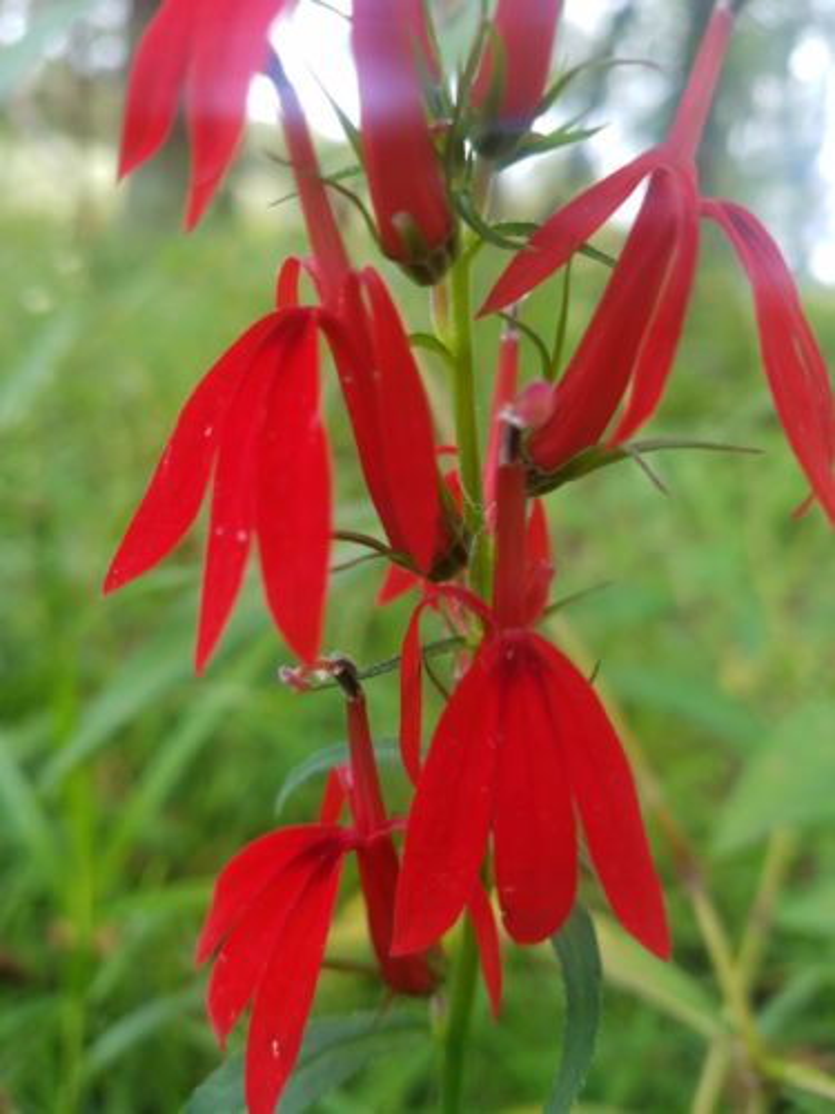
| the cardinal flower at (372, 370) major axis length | 43 millimeters. |
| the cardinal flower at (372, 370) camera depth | 162 millimeters. |
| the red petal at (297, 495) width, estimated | 5 millimeters. |
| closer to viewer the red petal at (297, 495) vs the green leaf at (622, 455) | The red petal. |
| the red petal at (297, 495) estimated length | 24 millimeters. |
